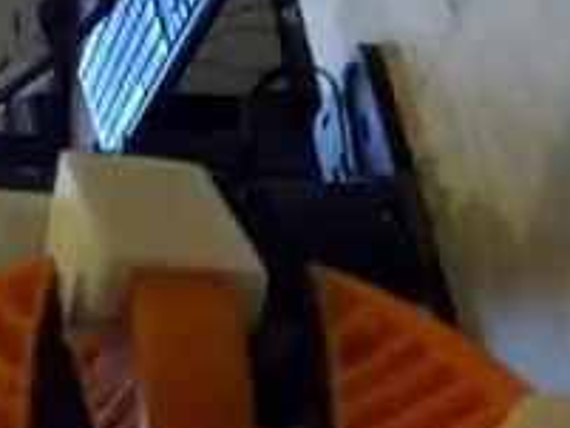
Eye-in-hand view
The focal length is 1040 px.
1. Which has the larger depth value, the surface at (222, 276) or the surface at (432, 92)?
surface at (432, 92)
2. Which has the larger depth value, the surface at (338, 21) or the surface at (531, 253)?
surface at (338, 21)
3. Estimate the camera's range to the surface at (509, 83). Use cm. A rough figure will do. Digits only.
39
4. In this picture, how far from the camera is the surface at (500, 304), in cm? A rough figure will do. Digits only.
39
5. So how far away from us is the surface at (429, 307) in this picture, in cm? A rough figure will do. Digits only.
43
6. What distance is there between the surface at (509, 83) and the surface at (531, 253), in cm? A rough figure will do. Digits only.
6
7. Checking: how far is the surface at (429, 307) from the surface at (222, 276), in cm? A rough figure will do. Digits only.
27
